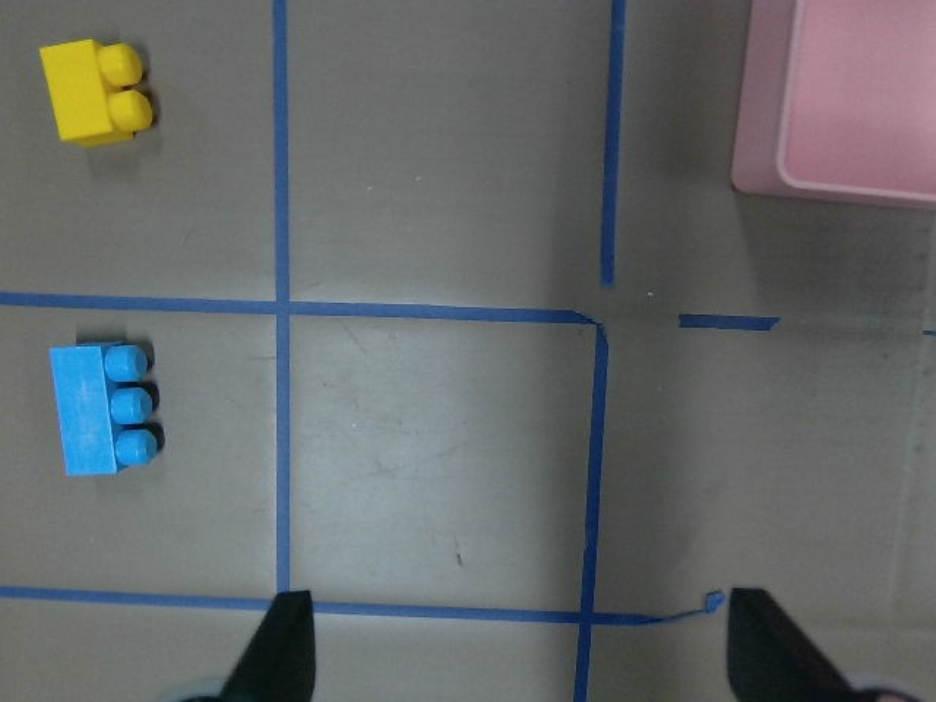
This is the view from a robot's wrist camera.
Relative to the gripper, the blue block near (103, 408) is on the left.
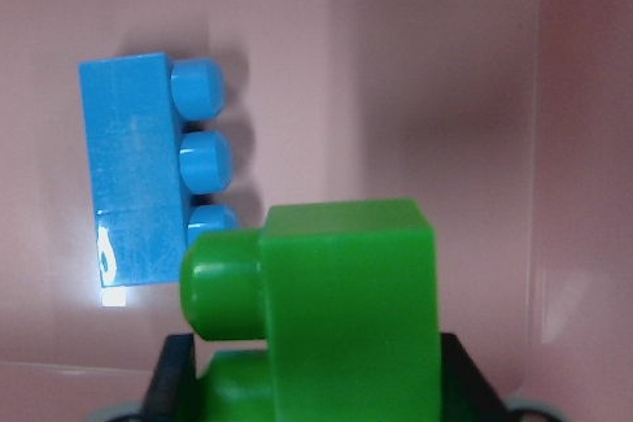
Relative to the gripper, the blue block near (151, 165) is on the left.
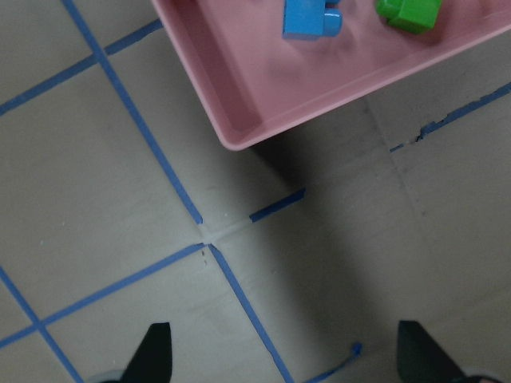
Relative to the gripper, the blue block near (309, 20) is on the right.
